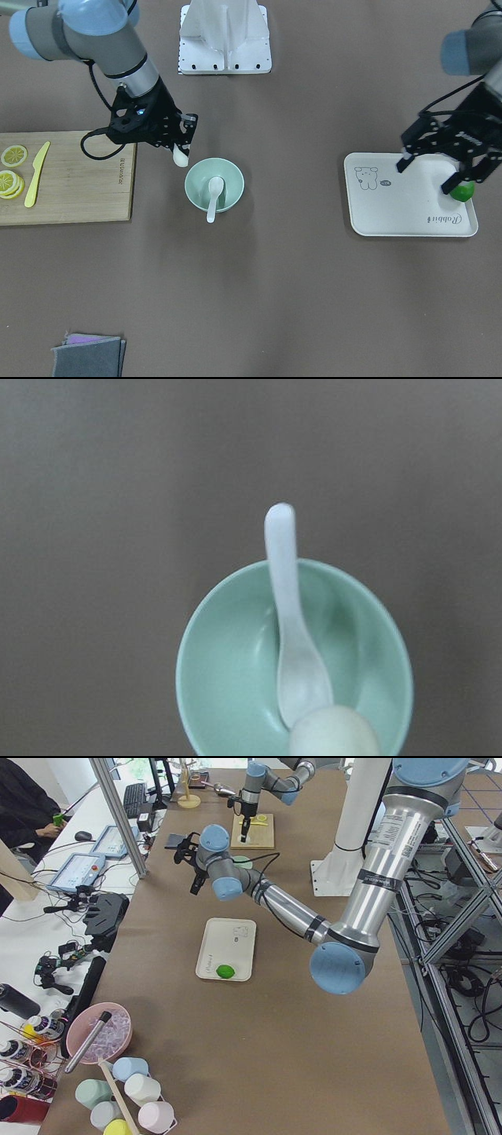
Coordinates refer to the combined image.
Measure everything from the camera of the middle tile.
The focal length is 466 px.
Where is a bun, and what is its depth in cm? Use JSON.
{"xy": [334, 746], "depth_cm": 16.7}
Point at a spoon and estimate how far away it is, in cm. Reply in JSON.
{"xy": [294, 630], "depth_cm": 28.2}
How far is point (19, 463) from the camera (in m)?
0.409
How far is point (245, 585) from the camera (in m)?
0.275
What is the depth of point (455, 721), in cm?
27.7
